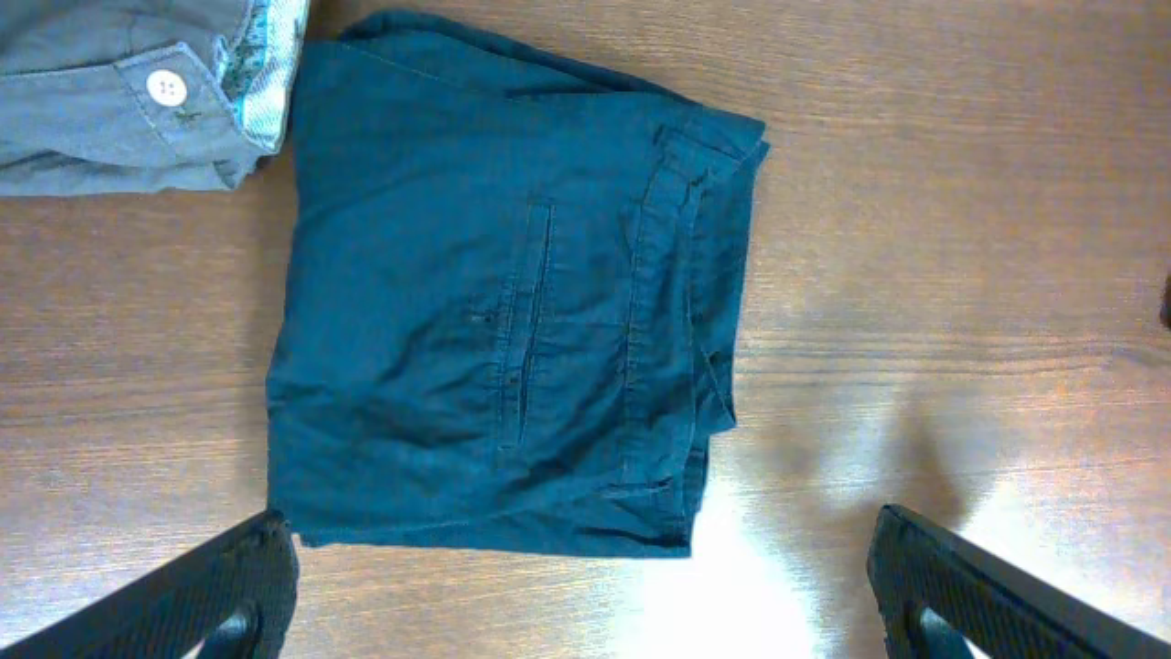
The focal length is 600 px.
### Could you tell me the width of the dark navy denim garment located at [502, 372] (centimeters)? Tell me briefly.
Just about 25.0 cm.

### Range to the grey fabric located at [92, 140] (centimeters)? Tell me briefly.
I'd estimate 26.9 cm.

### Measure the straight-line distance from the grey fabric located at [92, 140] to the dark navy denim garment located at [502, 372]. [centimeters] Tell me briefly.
21.8 cm or so.

